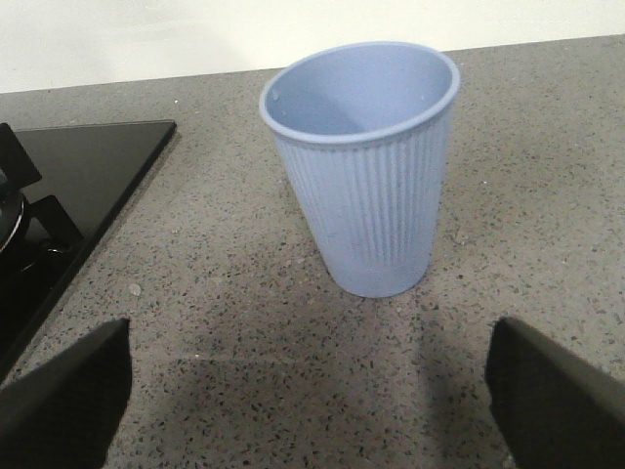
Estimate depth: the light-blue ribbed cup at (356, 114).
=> 24.3 cm.
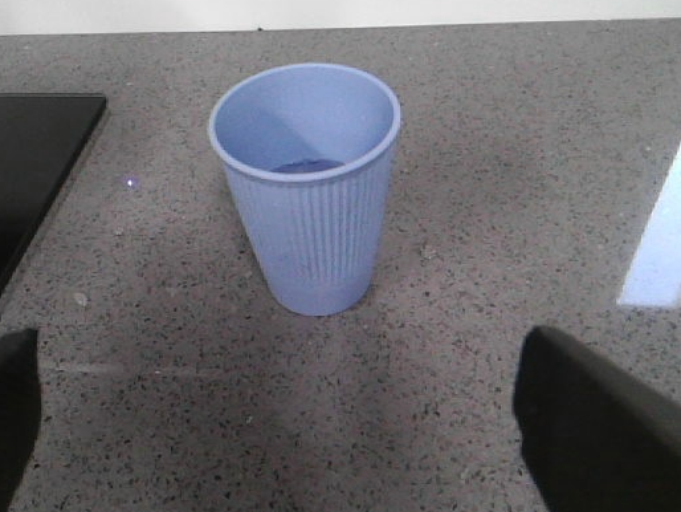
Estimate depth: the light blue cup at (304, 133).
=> 32.6 cm.
